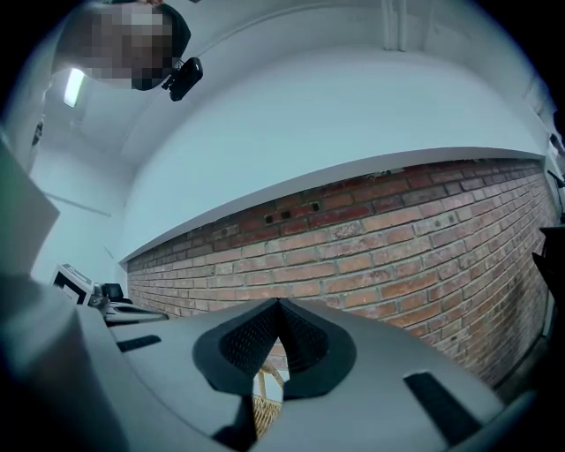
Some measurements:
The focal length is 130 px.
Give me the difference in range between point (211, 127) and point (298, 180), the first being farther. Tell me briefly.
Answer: Approximately 284 mm.
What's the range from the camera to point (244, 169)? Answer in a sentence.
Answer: That's 473 mm.
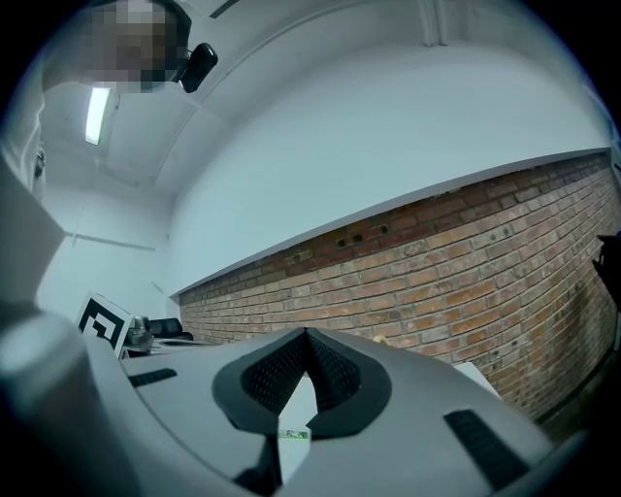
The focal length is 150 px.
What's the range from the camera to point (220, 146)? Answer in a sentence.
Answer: That's 1299 mm.
